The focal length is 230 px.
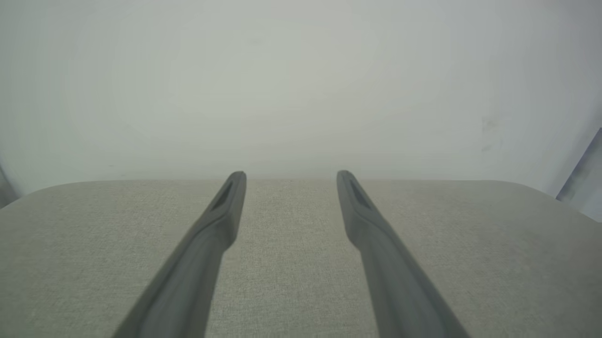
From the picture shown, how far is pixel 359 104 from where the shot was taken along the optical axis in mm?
618

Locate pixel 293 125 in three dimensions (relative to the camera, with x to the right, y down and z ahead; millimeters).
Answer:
(-20, -97, 614)

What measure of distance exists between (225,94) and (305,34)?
23.4 cm

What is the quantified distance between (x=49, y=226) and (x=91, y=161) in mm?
374

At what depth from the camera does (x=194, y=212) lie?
0.34 meters

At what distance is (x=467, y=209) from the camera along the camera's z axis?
408 millimetres

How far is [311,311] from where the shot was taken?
21.8cm

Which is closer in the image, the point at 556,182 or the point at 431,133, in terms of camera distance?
the point at 431,133

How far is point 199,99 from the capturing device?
0.56 m

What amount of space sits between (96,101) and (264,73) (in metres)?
0.40

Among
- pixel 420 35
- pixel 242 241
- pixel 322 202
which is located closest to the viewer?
pixel 242 241

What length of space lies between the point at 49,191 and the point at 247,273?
407 millimetres

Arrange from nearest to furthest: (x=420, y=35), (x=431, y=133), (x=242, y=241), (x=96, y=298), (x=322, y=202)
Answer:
(x=96, y=298)
(x=242, y=241)
(x=322, y=202)
(x=420, y=35)
(x=431, y=133)

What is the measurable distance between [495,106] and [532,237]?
50.1cm

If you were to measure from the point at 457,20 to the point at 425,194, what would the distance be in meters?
0.46

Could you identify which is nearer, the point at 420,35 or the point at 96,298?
the point at 96,298

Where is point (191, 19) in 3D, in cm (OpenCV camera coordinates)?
(-23.4, -30.4, 48.3)

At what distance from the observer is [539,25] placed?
1.962 feet

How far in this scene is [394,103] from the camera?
63.3 centimetres

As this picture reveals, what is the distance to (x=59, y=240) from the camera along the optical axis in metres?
0.27

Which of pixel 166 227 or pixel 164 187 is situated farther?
pixel 164 187

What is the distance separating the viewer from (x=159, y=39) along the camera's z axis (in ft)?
1.60

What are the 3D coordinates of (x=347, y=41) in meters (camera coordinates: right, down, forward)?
(0.109, -0.287, 0.547)
